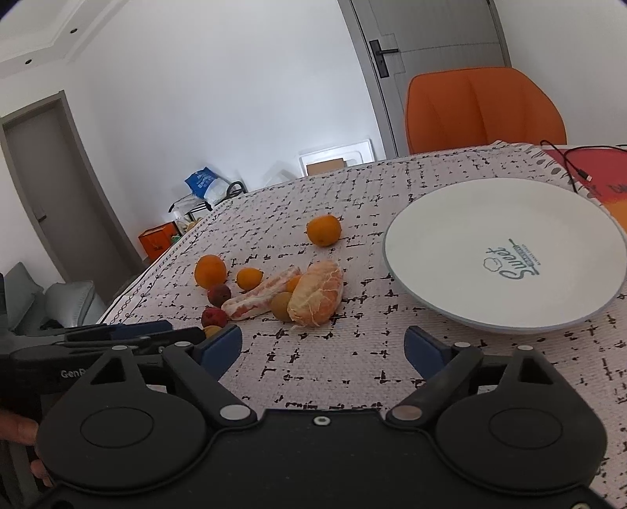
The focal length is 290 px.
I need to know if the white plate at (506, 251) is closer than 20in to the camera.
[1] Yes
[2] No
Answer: 1
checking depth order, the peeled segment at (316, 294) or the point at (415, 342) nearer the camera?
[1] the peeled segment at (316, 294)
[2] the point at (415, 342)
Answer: 2
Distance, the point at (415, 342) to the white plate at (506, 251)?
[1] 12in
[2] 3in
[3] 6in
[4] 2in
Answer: 3
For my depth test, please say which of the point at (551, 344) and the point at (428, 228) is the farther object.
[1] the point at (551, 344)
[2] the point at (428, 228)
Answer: 2
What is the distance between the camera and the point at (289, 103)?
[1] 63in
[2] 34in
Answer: 1
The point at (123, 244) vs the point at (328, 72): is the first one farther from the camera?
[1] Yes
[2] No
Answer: 1
